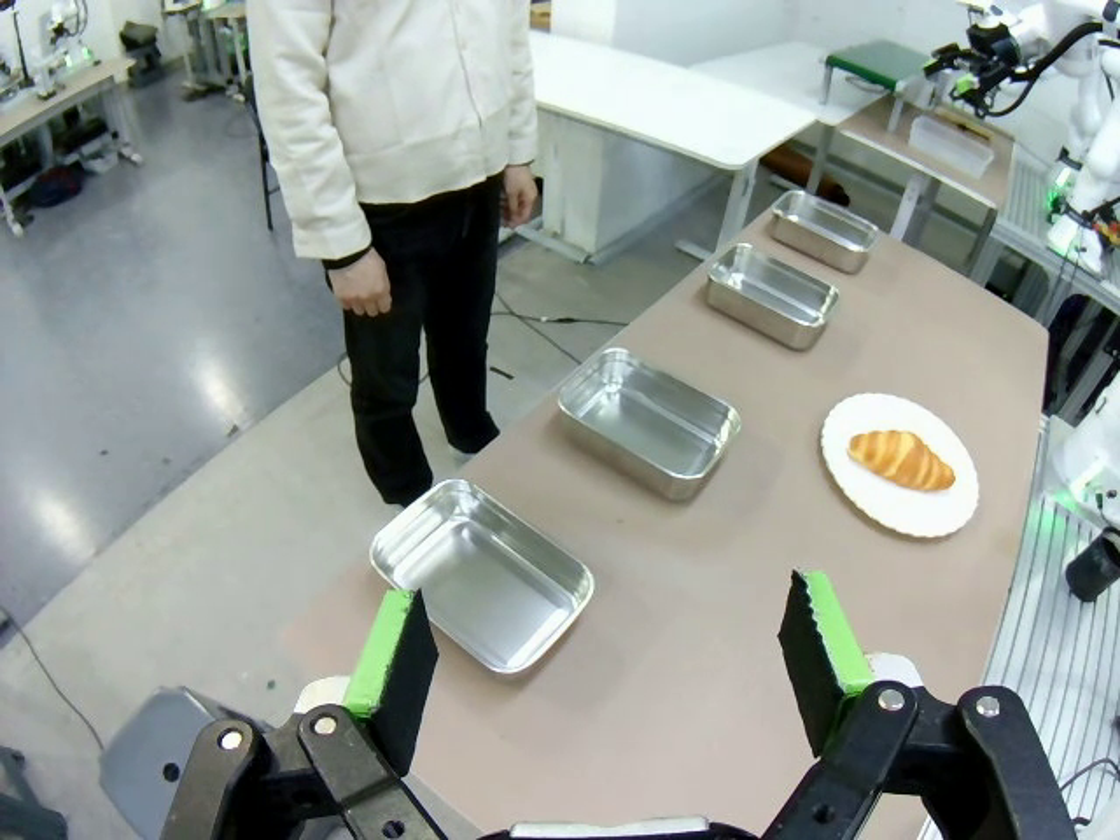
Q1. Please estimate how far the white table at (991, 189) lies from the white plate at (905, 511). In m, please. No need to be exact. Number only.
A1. 1.30

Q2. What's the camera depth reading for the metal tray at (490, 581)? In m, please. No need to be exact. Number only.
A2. 0.59

